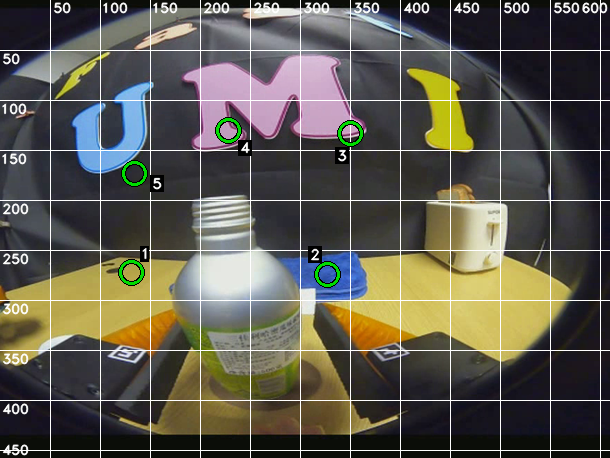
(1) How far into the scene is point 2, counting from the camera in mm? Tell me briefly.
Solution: Depth: 392 mm.
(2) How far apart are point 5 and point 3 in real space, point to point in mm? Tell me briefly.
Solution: approx 516 mm
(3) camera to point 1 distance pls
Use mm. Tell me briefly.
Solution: 421 mm or so.
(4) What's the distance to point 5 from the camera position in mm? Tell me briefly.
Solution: The camera is 408 mm from point 5.
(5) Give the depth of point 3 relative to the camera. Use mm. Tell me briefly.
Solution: The camera is 410 mm from point 3.
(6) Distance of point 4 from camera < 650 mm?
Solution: Yes.
